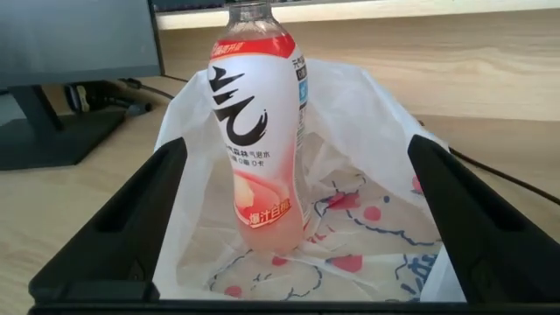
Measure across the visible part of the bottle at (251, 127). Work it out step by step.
Actual size ≈ 5.5 cm
Endpoints: (220, 128), (303, 126)
Size in pixels = √((303 − 220)² + (128 − 126)²) = 83 px
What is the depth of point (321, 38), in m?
0.433
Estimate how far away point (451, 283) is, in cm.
19.2
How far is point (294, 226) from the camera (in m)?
0.230
